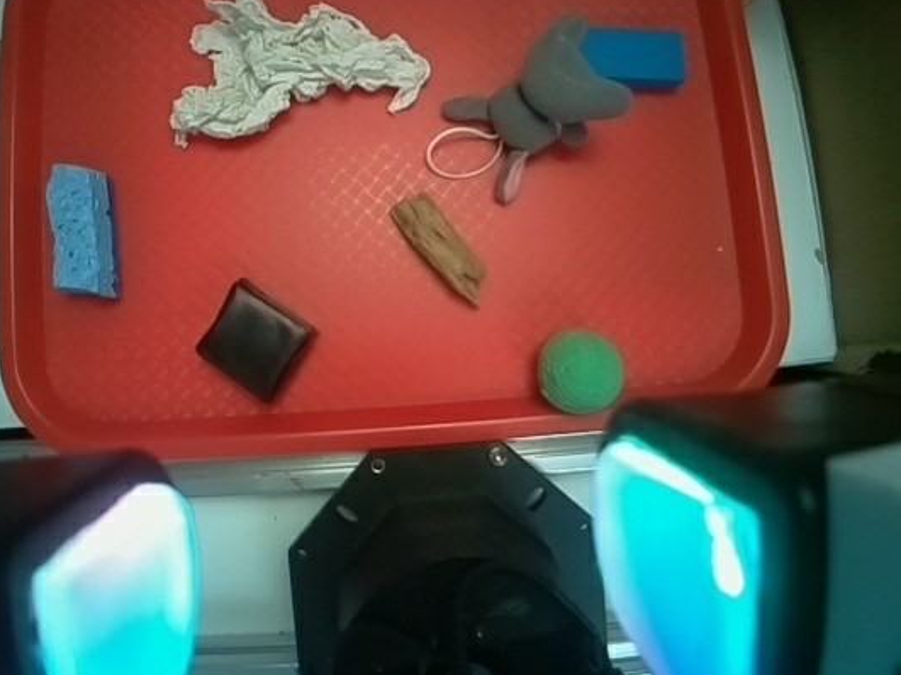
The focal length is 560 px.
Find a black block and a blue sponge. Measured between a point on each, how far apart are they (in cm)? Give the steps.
Black block: pixel (257, 340), depth: about 26.5 cm
Blue sponge: pixel (83, 229), depth: about 27.2 cm
Offset in the image plane: about 10.4 cm
Depth offset = 27.2 - 26.5 = 0.7 cm
Straight-line distance = sqrt(offset in the image plane^2 + depth offset^2) = sqrt(10.4^2 + 0.7^2) = 10.4 cm
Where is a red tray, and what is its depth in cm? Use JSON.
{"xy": [375, 412], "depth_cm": 27.9}
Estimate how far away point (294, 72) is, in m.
0.282
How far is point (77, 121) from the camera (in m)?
0.293
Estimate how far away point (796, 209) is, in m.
0.294
